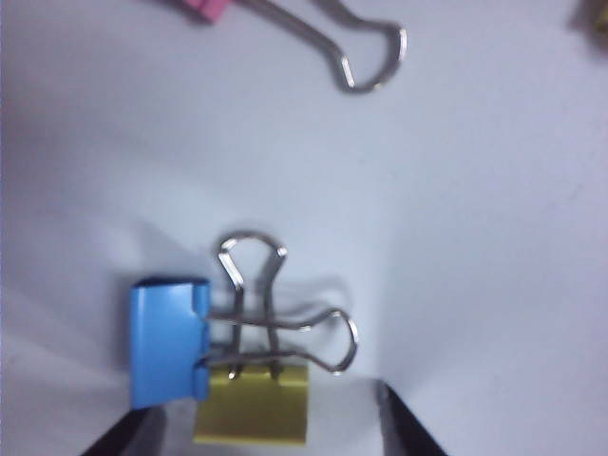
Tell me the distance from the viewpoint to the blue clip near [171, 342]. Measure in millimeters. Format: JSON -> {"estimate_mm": 92}
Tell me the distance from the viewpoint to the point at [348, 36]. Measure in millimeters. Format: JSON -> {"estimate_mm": 81}
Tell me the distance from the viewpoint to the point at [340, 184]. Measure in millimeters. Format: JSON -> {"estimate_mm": 89}
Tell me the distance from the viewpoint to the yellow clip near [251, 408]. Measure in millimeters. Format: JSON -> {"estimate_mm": 97}
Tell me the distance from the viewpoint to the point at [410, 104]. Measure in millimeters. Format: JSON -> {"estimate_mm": 84}
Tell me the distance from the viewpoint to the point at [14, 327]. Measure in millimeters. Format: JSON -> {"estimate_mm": 104}
